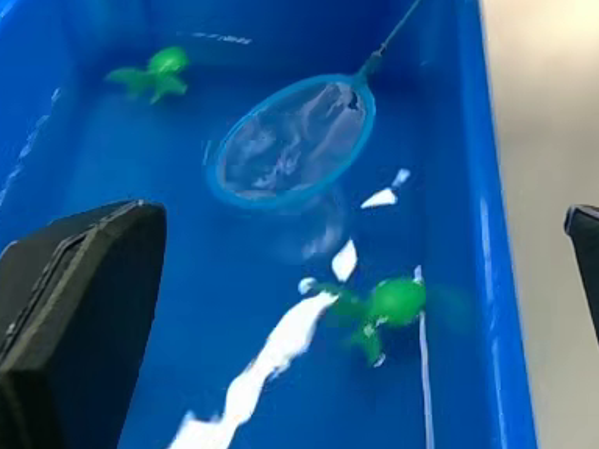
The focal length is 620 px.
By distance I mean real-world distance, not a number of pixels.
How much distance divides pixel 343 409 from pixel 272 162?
0.100 meters

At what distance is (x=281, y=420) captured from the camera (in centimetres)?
20.0

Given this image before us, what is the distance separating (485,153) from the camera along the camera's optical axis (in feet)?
0.624

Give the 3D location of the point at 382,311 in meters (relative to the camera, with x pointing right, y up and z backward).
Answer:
(0.028, -0.029, -0.206)

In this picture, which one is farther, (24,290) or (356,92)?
(356,92)

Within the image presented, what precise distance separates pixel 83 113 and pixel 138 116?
0.078 ft

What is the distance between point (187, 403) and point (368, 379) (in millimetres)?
59

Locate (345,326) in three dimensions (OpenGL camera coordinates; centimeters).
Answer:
(1.6, -3.5, -21.5)

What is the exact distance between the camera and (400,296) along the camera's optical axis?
206 millimetres

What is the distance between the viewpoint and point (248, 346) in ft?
0.696

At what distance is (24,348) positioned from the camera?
59mm

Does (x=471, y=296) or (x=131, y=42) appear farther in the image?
(x=131, y=42)

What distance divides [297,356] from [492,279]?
0.076m

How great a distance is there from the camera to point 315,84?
260 millimetres

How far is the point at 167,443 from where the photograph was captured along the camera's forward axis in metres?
0.197

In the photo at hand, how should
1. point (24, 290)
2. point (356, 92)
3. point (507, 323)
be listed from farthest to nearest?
point (356, 92), point (507, 323), point (24, 290)

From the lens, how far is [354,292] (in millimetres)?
221

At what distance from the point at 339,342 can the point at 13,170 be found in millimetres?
147

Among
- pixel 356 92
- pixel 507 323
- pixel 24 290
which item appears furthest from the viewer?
pixel 356 92

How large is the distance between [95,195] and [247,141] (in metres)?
0.066

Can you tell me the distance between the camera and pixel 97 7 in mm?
270

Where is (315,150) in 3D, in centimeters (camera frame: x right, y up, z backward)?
(0.7, 3.0, -24.7)

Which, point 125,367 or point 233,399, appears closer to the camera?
point 125,367
